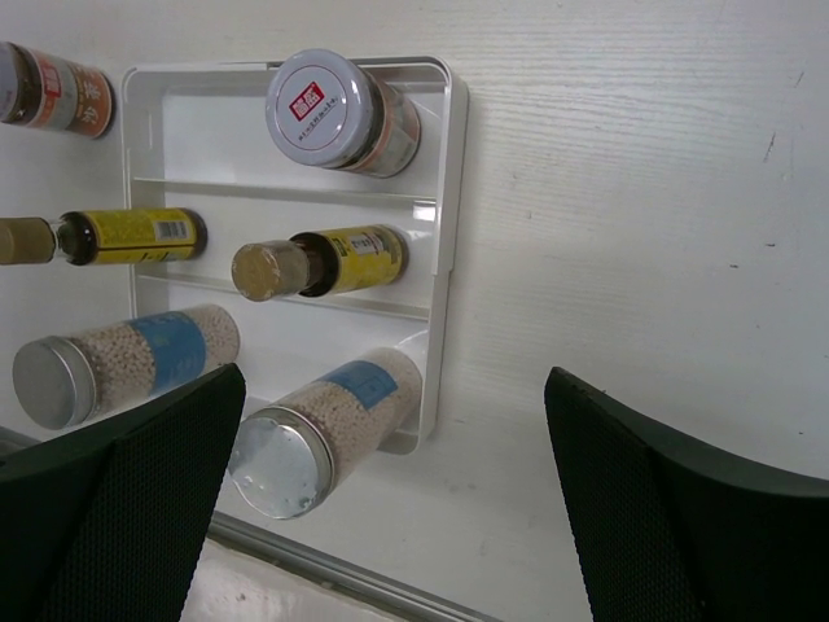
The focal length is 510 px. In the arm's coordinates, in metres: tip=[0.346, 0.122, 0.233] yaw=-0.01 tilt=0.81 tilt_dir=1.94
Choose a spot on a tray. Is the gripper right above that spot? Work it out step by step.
Tray: pixel (200, 149)
Where the gripper would land: (521, 300)
Gap right in the picture ≈ -0.268 m
Gap up in the picture ≈ 0.114 m
Picture right, in the arm's axes = (cos(yaw), sin(yaw)) = (cos(-0.01), sin(-0.01)) = (1.000, -0.010)
Picture up, in the arm's axes = (-sin(yaw), cos(yaw)) = (0.010, 1.000)
Move = gap right * picture right + gap up * picture up = -0.268 * (1.000, -0.010) + 0.114 * (0.010, 1.000) = (-0.267, 0.117) m
Goal = tip + move = (0.346, 0.122) + (-0.267, 0.117) = (0.079, 0.239) m
Distance to move = sqrt((-0.267)^2 + 0.117^2) = 0.292 m
Lined up (within 0.02 m)? 0.292 >= 0.02, so no
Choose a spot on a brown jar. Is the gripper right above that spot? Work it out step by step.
Brown jar: pixel (47, 91)
Where the gripper would land: (521, 300)
Gap right in the picture ≈ -0.363 m
Gap up in the picture ≈ 0.153 m
Picture right, in the arm's axes = (cos(yaw), sin(yaw)) = (cos(-0.01), sin(-0.01)) = (1.000, -0.010)
Picture up, in the arm's axes = (-sin(yaw), cos(yaw)) = (0.010, 1.000)
Move = gap right * picture right + gap up * picture up = -0.363 * (1.000, -0.010) + 0.153 * (0.010, 1.000) = (-0.361, 0.157) m
Goal = tip + move = (0.346, 0.122) + (-0.361, 0.157) = (-0.015, 0.279) m
Distance to move = sqrt((-0.361)^2 + 0.157^2) = 0.394 m
Lined up (within 0.02 m)? 0.394 >= 0.02, so no
